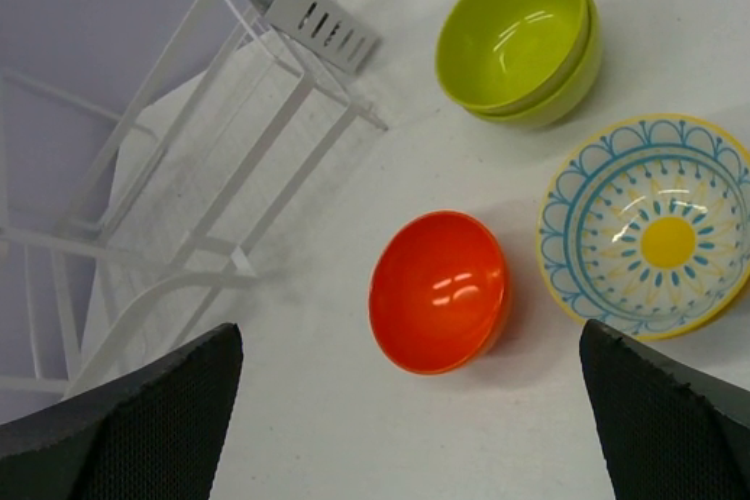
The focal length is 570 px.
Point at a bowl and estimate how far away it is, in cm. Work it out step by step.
Position in the image: (439, 287)
Edge pixels: (439, 212), (439, 373)
Apparent size = 373 - 212 = 161 px
Real size: about 11.1 cm
Distance = focal length * real size / apparent size = 570 * 11.1 / 161 = 39.3 cm
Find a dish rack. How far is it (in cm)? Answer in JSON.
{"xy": [213, 161], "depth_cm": 72.3}
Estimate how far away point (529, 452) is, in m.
0.373
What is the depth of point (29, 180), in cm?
85.7
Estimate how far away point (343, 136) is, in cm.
57.5
